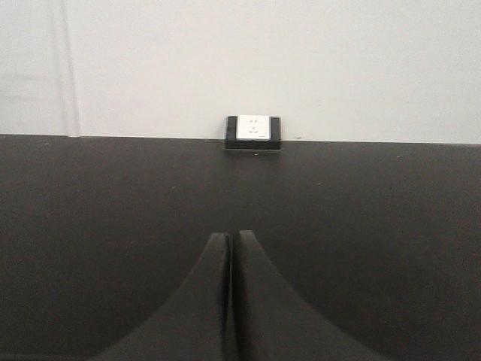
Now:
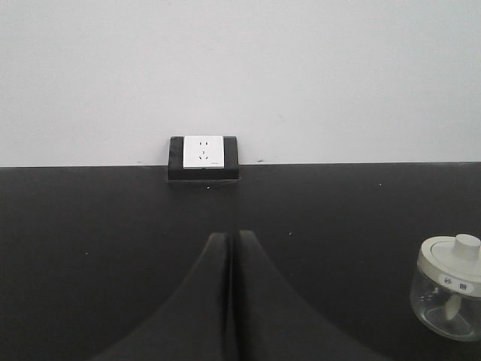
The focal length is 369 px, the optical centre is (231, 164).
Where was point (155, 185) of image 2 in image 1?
[215, 151]
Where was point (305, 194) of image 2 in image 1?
[335, 161]
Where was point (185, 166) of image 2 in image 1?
[238, 138]
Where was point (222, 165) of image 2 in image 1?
[267, 138]
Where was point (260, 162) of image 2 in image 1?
[298, 138]
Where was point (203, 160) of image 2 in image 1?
[253, 134]
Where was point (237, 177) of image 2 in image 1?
[279, 148]
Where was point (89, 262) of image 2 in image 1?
[175, 191]
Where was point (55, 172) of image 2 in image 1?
[138, 140]
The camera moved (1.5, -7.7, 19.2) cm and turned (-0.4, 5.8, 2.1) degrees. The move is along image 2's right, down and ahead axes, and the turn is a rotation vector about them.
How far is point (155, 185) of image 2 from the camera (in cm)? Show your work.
In image 1: (215, 151)
Lens distortion: small
With the camera's turn undone = (215, 151) rotated by (0.4, -5.8, -2.1) degrees = (177, 150)
Disparity in y = 150 - 185 = -35 px
Pixels from centre = 150 - 164 = -14 px
Depth = (focal length * move down - pixels from centre * move ahead) / disparity = (369 * (-7.7) - (-14) * 19.2) / (-35) = (-2841.3 - (-268.8)) / (-35) = -2572.5 / (-35) = 73.5 cm
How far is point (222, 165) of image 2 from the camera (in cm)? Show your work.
In image 1: (267, 138)
Lens distortion: small
With the camera's turn undone = (267, 138) rotated by (0.4, -5.8, -2.1) degrees = (229, 135)
Disparity in y = 135 - 165 = -30 px
Pixels from centre = 135 - 164 = -29 px
Depth = (focal length * move down - pixels from centre * move ahead) / disparity = (369 * (-7.7) - (-29) * 19.2) / (-30) = (-2841.3 - (-556.8)) / (-30) = -2284.5 / (-30) = 76.2 cm
